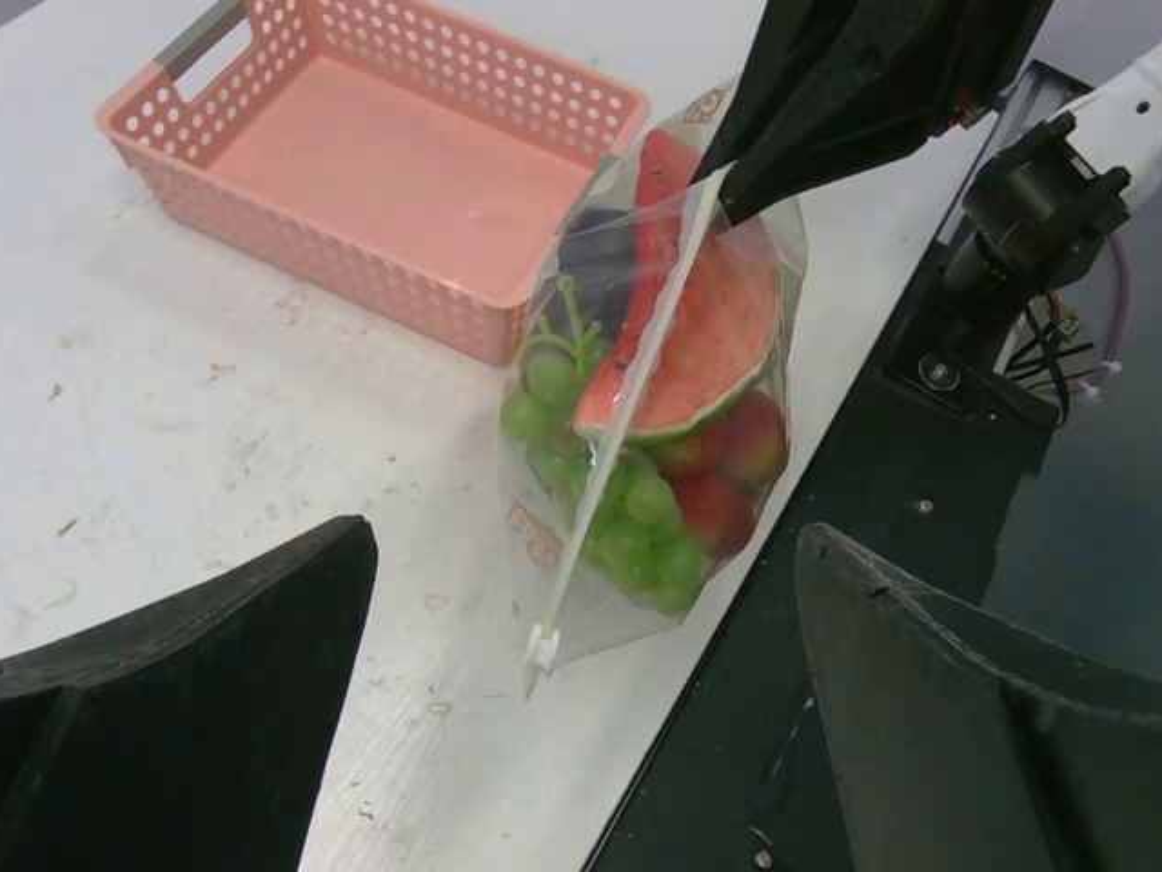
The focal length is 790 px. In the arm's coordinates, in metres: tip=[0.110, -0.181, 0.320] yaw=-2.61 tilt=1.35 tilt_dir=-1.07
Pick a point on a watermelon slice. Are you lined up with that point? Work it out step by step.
Watermelon slice: at (723, 331)
Spot straight below the gripper: (522, 731)
Offset right in the picture ≈ 0.058 m
Offset up in the picture ≈ 0.114 m
Picture right, in the arm's axes = (cos(yaw), sin(yaw)) = (cos(-2.61), sin(-2.61)) = (-0.862, -0.507)
Picture up, in the arm's axes = (-sin(yaw), cos(yaw)) = (0.507, -0.862)
Move = offset right × picture right + offset up × picture up = 0.058 × (-0.862, -0.507) + 0.114 × (0.507, -0.862) = (0.008, -0.128) m
Target = tip + move = (0.110, -0.181) + (0.008, -0.128) = (0.118, -0.309) m
Distance to move = √(0.008² + (-0.128)²) = 0.128 m
Lined up (within 0.02 m)? 0.128 ≥ 0.02, so no
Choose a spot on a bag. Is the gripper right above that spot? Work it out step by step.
Bag: at (649, 400)
Spot straight below the gripper: (522, 731)
Offset right in the picture ≈ 0.029 m
Offset up in the picture ≈ 0.081 m
Picture right, in the arm's axes = (cos(yaw), sin(yaw)) = (cos(-2.61), sin(-2.61)) = (-0.862, -0.507)
Picture up, in the arm's axes = (-sin(yaw), cos(yaw)) = (0.507, -0.862)
Move = offset right × picture right + offset up × picture up = 0.029 × (-0.862, -0.507) + 0.081 × (0.507, -0.862) = (0.016, -0.085) m
Target = tip + move = (0.110, -0.181) + (0.016, -0.085) = (0.126, -0.266) m
Distance to move = √(0.016² + (-0.085)²) = 0.086 m
Lined up (within 0.02 m)? 0.086 ≥ 0.02, so no
